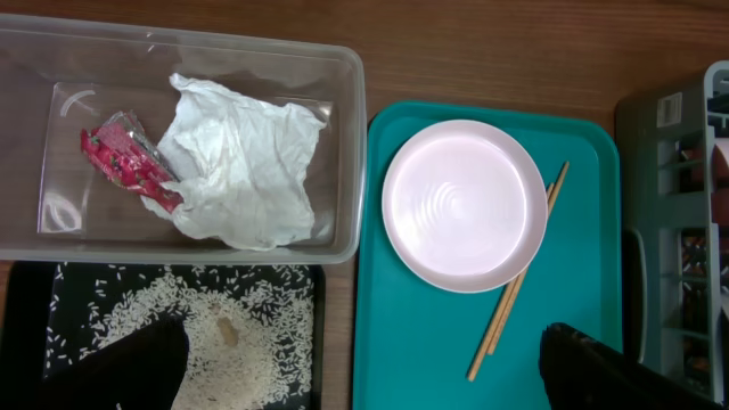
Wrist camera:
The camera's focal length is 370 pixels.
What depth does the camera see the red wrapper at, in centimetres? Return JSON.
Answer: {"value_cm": 34.3}
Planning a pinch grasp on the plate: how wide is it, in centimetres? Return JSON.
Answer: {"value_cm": 18.6}
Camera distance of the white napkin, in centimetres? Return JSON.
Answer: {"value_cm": 37.3}
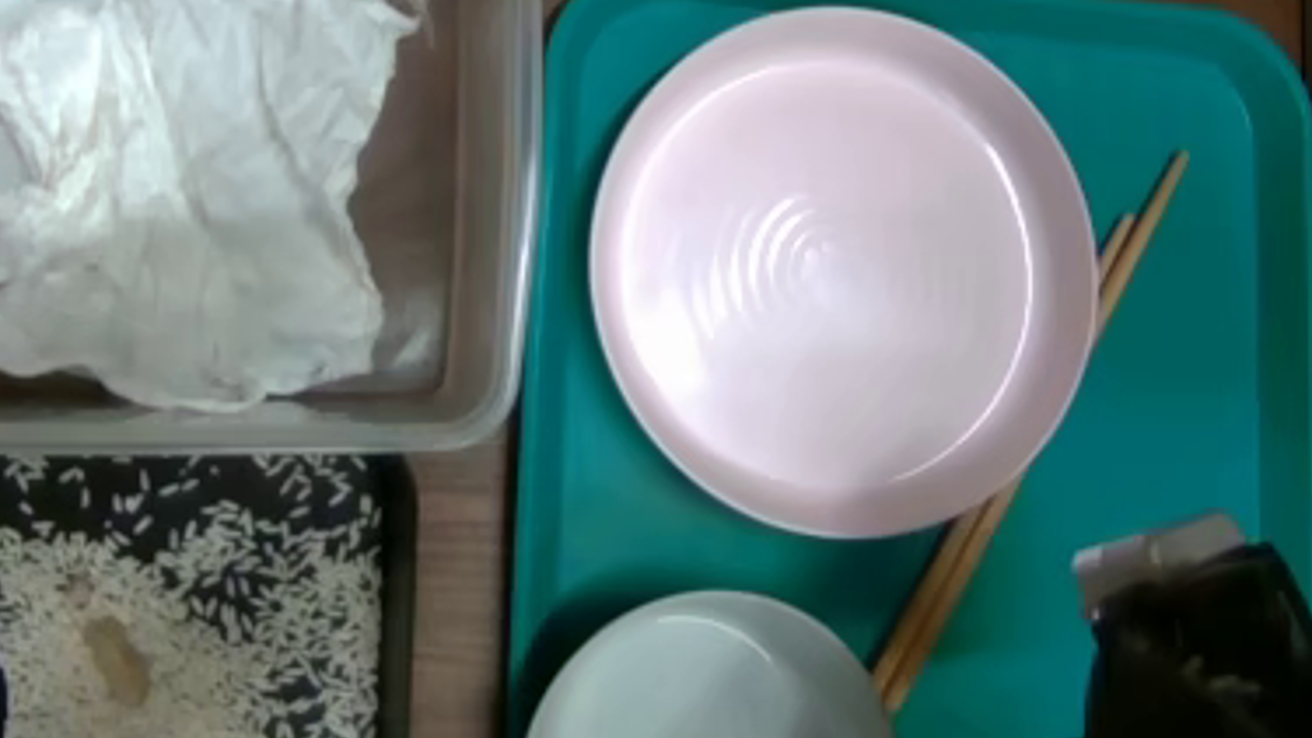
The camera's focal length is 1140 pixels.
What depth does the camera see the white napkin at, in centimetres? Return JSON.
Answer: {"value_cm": 37.3}
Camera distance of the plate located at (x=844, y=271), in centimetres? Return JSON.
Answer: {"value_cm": 41.8}
